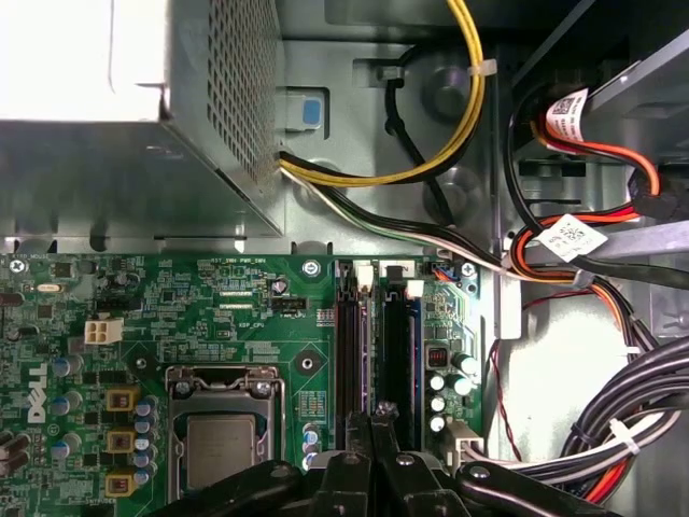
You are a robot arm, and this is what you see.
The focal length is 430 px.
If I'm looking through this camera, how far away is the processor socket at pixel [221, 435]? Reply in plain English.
In camera coordinates, the processor socket at pixel [221, 435] has a depth of 18.7cm.

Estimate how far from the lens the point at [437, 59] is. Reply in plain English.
The point at [437, 59] sits 21.4cm from the camera.

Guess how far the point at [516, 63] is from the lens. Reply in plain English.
The distance between the lens and the point at [516, 63] is 20.8cm.

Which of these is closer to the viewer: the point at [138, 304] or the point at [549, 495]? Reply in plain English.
Comparing the point at [138, 304] with the point at [549, 495], the nearer to the camera is the point at [549, 495].

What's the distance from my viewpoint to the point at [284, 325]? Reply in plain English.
The point at [284, 325] is at a depth of 19.5cm.

